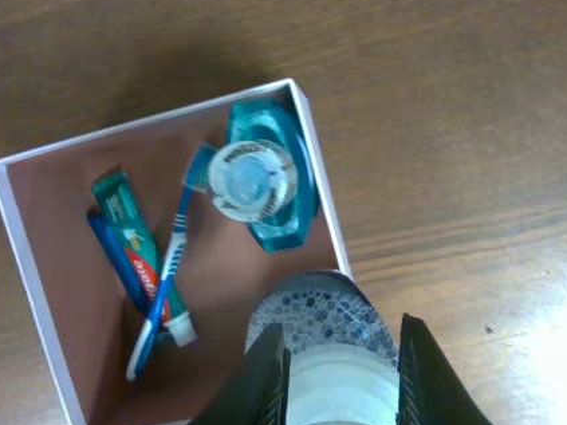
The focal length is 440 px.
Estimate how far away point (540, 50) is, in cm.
32.3
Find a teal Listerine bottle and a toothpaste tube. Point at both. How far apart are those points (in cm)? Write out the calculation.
Teal Listerine bottle: pixel (263, 191), depth: about 16.7 cm
Toothpaste tube: pixel (110, 189), depth: about 33.9 cm
Difference in the image plane: about 14.4 cm
Depth difference = 33.9 - 16.7 = 17.2 cm
Straight-line distance = sqrt(difference in the image plane^2 + depth difference^2) = sqrt(14.4^2 + 17.2^2) = 22.4 cm
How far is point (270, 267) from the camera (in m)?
0.346
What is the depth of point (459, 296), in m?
0.341
